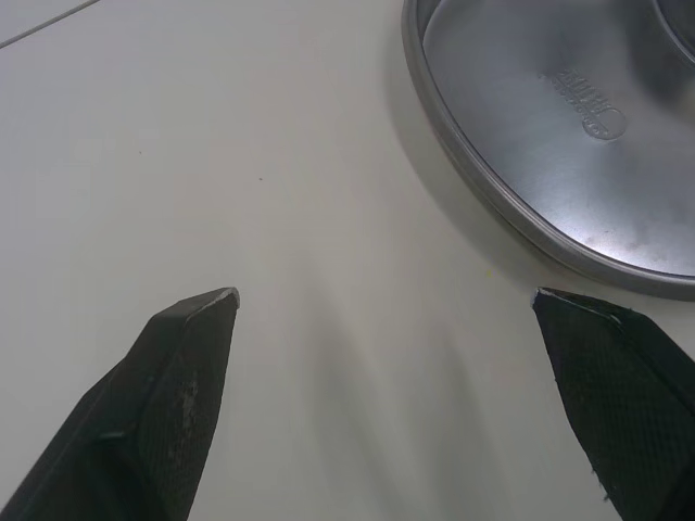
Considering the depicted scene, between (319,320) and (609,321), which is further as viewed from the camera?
(319,320)

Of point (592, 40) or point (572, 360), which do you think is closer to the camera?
point (572, 360)

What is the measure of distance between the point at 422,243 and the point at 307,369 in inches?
2.22

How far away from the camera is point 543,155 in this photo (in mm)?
150

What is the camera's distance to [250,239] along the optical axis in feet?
0.511

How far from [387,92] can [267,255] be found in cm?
7.8

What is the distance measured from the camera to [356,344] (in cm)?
13.8

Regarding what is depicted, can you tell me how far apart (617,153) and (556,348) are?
0.318ft

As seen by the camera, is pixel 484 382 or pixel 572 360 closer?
pixel 572 360

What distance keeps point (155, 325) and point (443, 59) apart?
0.141 meters

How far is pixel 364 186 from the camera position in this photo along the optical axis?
15.5cm

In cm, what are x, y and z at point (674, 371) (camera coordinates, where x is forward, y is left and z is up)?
(6.1, -4.7, -1.6)

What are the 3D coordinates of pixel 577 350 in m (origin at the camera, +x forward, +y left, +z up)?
(0.081, -0.043, -0.017)

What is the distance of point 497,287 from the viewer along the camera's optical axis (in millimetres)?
135

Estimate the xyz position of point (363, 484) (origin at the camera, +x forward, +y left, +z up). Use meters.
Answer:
(0.124, -0.003, -0.066)

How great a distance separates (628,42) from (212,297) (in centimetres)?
17.5

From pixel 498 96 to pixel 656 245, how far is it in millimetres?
76

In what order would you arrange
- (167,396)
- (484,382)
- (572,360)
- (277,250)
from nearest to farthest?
1. (167,396)
2. (572,360)
3. (484,382)
4. (277,250)

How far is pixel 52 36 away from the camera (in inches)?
8.57

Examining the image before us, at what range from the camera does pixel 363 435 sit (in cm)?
12.9

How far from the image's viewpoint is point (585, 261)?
0.123 metres

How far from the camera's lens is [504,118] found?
157mm

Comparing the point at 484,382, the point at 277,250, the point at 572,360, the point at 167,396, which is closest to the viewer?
the point at 167,396
